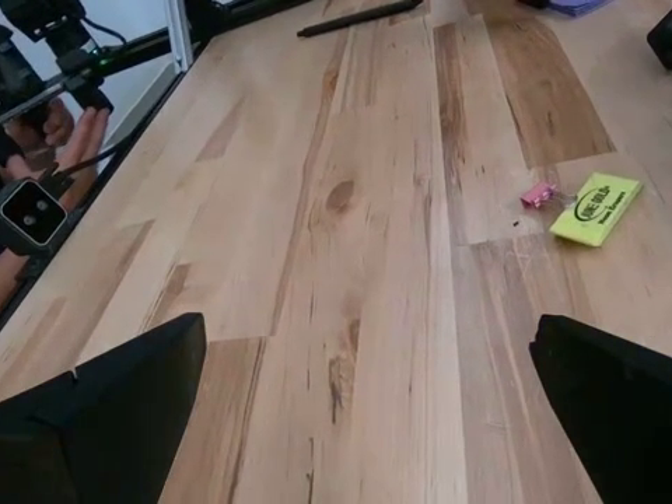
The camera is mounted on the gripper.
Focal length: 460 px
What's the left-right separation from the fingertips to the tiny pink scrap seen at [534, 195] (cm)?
9.2 to the right
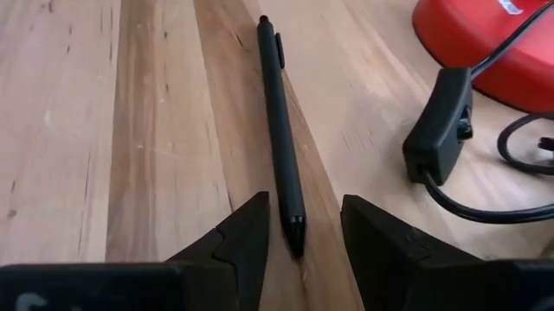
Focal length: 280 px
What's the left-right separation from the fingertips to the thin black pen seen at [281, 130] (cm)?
1.1 to the left
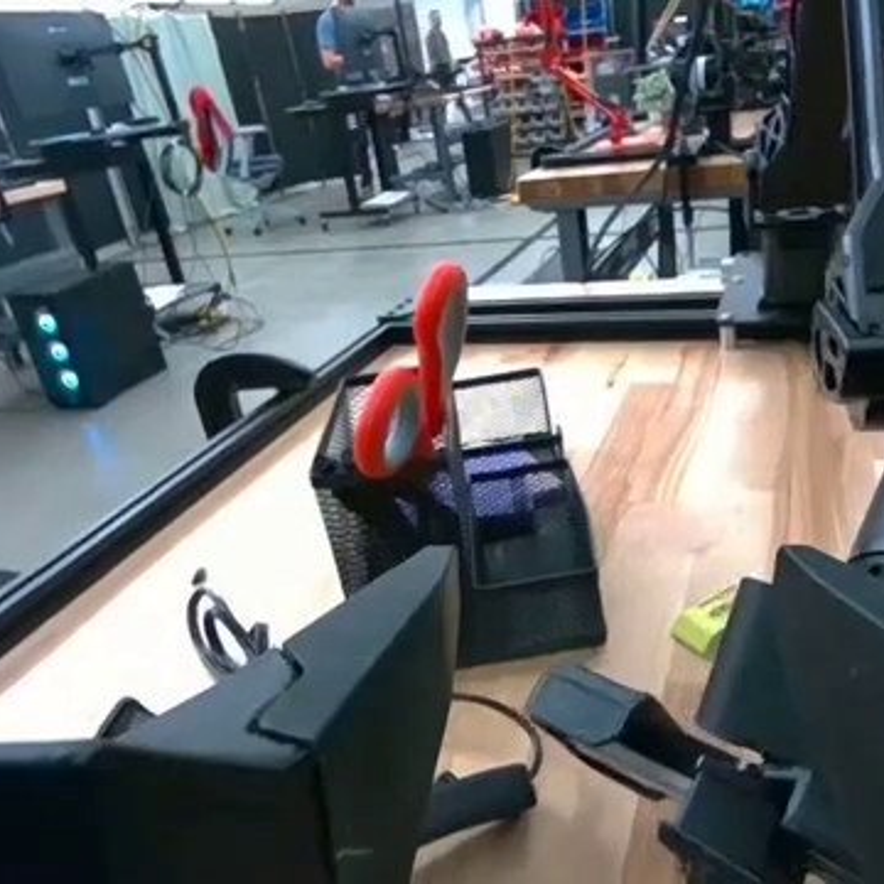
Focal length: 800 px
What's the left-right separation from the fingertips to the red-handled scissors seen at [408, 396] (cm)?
6.0 to the left
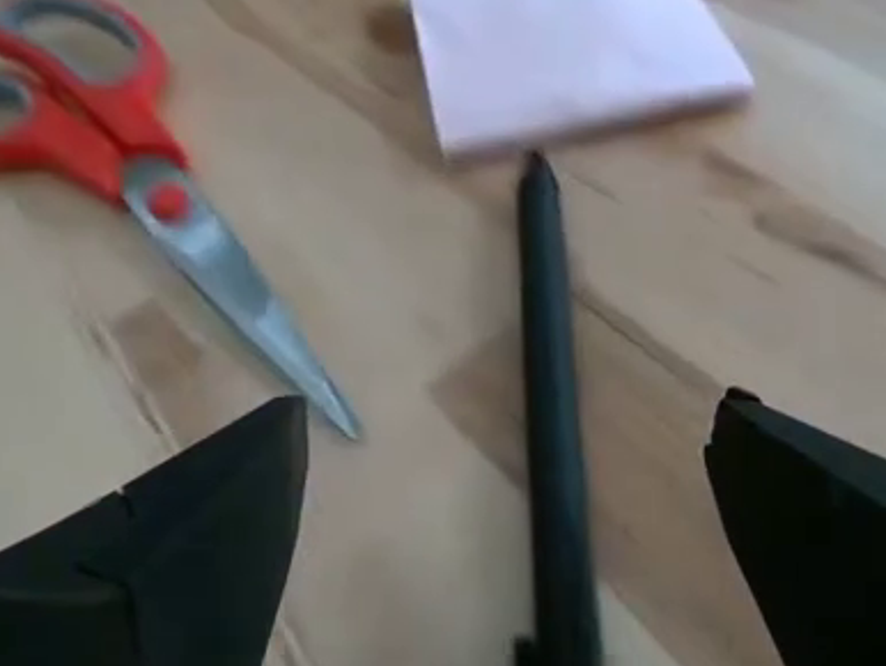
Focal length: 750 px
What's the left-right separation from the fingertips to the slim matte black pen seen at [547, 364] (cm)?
0.8 to the right
